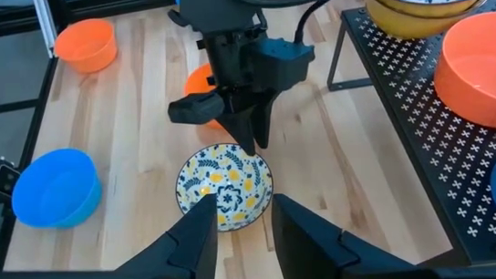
Prompt: In this photo, with respect to the cream patterned mini bowl at (221, 171), does the orange bowl at (478, 59) appear left or right?
Response: right

Prompt: Determine if the bright blue mini bowl at (56, 190) sits right or left of the cream patterned mini bowl at (221, 171) in the picture.
Response: left

Prompt: Vertically in the image, from the orange bowl at (478, 59) to the cream patterned mini bowl at (221, 171): up or down?
Response: down

Prompt: The bright blue mini bowl at (56, 190) stays put; to reach it, must the orange bowl at (478, 59) move farther from the camera or closer to it?
Response: farther

Prompt: Looking at the frame, which way is the orange bowl at (478, 59) from the bright blue mini bowl at (56, 190), up or down?
Response: up

